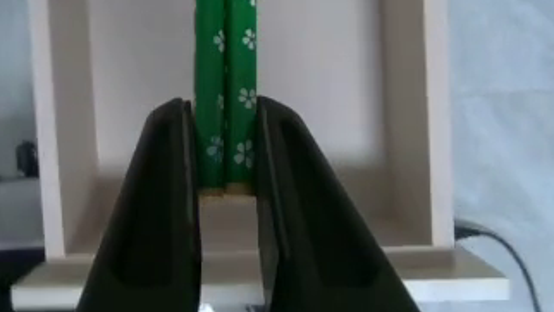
the camera and pixel (x=436, y=37) more than 86 centimetres apart? Answer yes or no. -> No
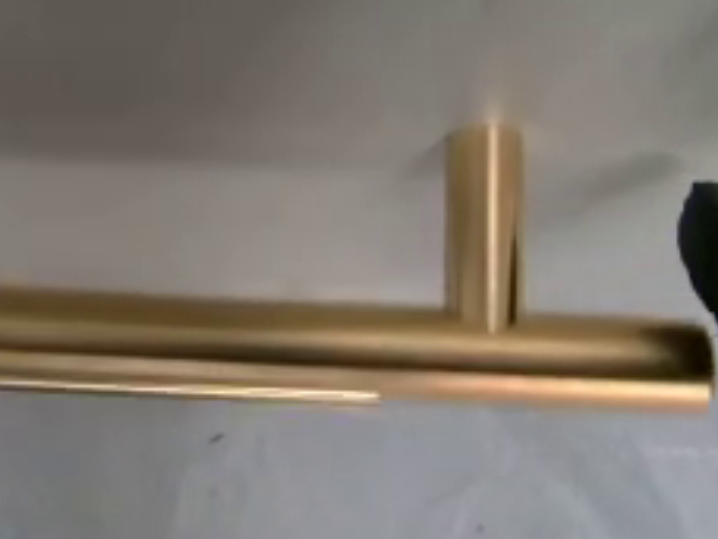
the camera and pixel (x=184, y=452) more than 30 centimetres apart? Answer yes or no. -> Yes
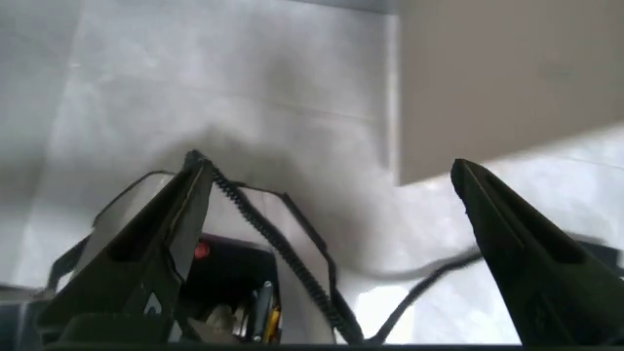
the camera and pixel (x=246, y=19) more than 50 centimetres apart? Answer yes or no. -> Yes
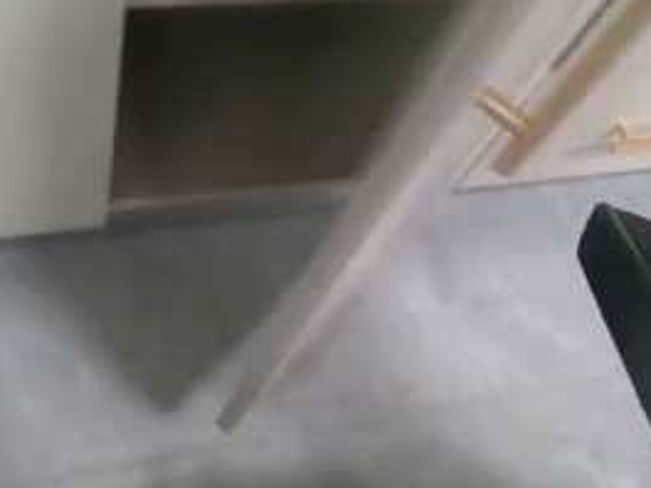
the camera and pixel (x=583, y=348) more than 220 centimetres apart? Answer yes or no. -> No
